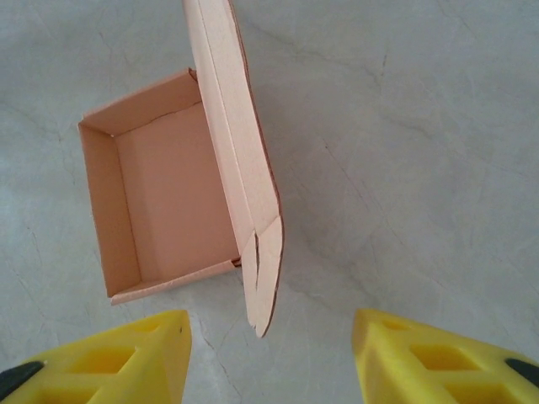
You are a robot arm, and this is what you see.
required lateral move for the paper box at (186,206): left
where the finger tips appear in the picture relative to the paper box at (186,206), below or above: below
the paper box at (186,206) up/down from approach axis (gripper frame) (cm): down by 5.2
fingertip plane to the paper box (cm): 17.9
